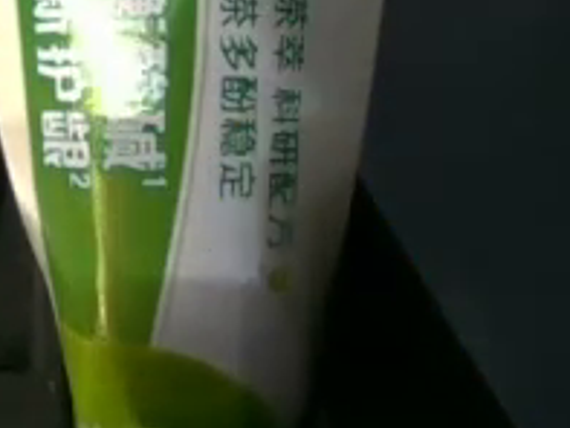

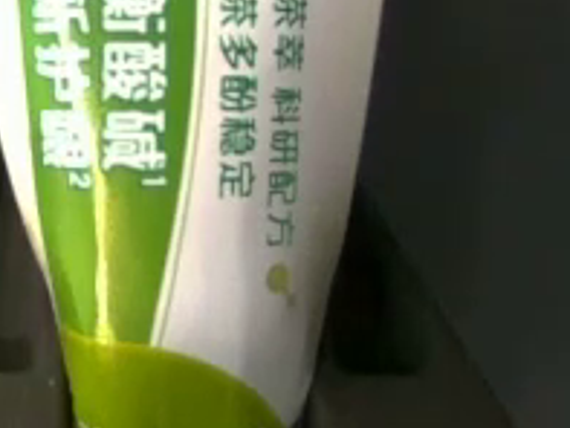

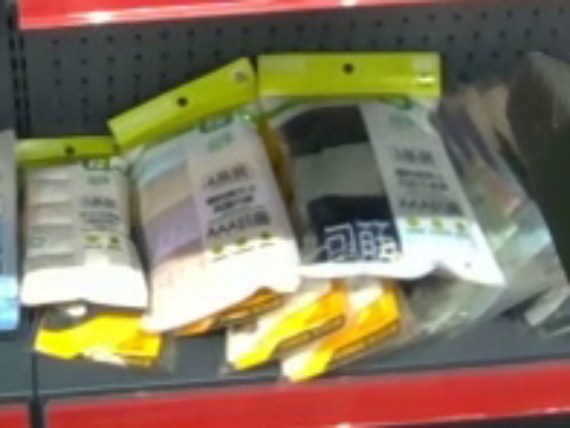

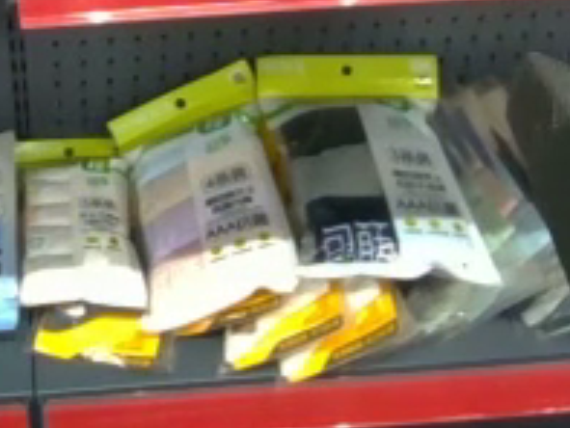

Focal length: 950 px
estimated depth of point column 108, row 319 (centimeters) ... 76
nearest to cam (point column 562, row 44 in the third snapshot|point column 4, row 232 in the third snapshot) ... point column 4, row 232 in the third snapshot
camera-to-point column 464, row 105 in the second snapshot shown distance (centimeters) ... 18
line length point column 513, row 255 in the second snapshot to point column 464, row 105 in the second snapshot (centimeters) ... 3
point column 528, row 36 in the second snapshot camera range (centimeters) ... 19
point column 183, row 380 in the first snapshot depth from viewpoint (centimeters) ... 7
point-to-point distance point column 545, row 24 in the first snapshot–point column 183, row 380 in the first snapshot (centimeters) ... 23
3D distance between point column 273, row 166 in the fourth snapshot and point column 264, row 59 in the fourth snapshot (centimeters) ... 9
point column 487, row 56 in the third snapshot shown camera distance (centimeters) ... 95
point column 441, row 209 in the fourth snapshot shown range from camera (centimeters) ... 79
